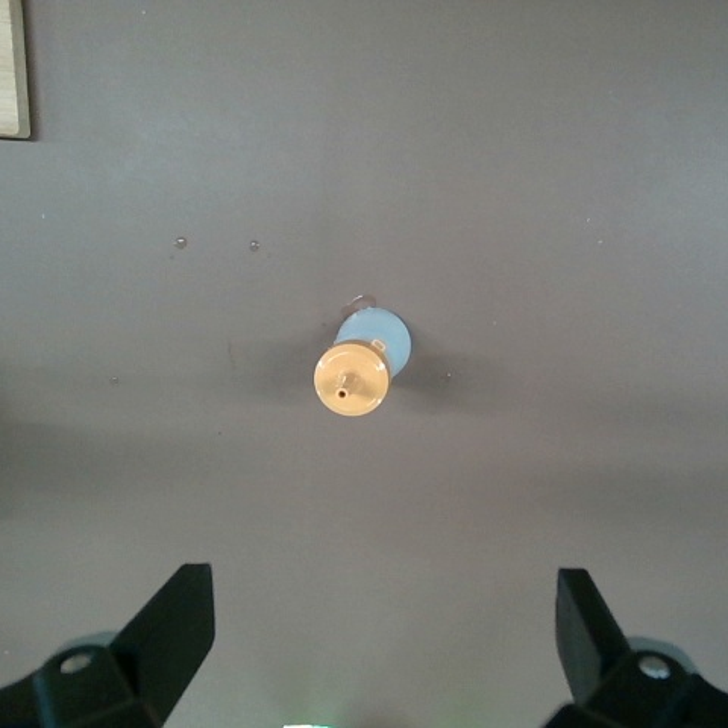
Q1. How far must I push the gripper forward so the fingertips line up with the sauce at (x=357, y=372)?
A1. Around 253 millimetres.

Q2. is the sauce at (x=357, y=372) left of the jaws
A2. Yes.

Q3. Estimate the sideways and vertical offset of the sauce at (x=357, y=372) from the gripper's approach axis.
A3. Left 37 millimetres and up 27 millimetres.

